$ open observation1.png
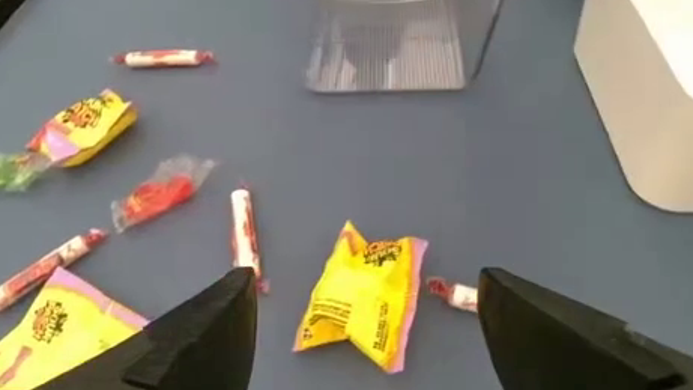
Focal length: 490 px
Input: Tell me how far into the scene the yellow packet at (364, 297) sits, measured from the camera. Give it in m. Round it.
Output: 0.24
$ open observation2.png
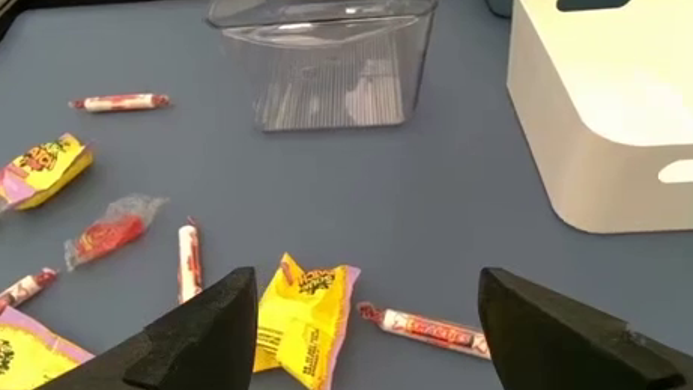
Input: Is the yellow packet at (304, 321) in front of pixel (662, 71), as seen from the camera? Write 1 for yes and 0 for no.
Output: 1
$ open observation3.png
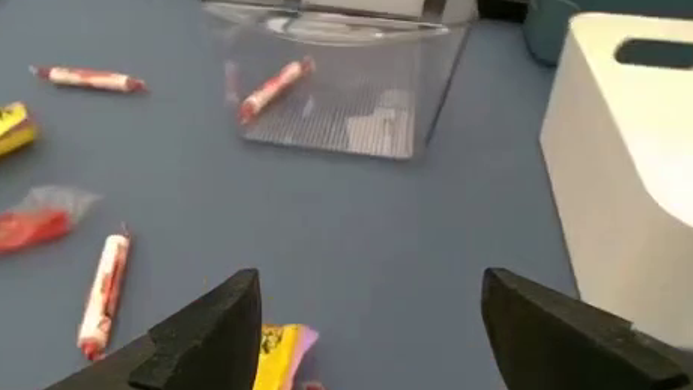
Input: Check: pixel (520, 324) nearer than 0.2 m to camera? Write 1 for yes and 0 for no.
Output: 1
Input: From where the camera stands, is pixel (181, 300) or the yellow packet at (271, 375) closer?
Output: yellow packet at (271, 375)
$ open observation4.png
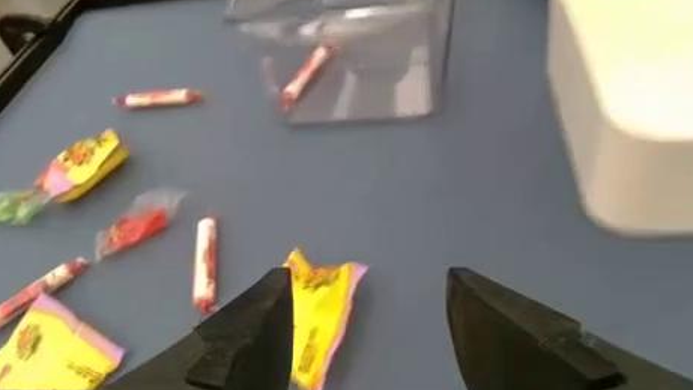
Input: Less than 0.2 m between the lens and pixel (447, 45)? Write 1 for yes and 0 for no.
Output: 0
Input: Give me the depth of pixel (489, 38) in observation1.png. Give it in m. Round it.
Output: 0.34
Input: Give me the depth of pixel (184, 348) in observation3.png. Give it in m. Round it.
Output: 0.07
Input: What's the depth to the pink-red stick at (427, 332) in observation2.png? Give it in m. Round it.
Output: 0.27
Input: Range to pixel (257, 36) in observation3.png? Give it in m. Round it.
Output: 0.26
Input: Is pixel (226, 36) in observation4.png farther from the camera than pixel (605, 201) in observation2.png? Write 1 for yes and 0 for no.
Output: 1
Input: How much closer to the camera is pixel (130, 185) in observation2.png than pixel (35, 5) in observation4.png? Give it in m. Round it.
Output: 2.62
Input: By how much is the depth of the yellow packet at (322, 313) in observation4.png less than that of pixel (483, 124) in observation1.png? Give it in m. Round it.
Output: 0.09
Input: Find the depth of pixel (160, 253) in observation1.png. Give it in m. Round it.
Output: 0.30
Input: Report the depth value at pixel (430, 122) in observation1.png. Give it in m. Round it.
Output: 0.36
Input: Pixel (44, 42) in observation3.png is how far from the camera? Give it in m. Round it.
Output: 0.42
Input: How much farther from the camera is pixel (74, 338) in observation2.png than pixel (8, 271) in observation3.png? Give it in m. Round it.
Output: 0.04
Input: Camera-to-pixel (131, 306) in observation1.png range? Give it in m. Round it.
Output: 0.27
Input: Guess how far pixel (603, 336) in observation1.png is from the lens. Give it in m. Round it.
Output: 0.07
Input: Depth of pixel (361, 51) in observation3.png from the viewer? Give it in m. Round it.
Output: 0.27
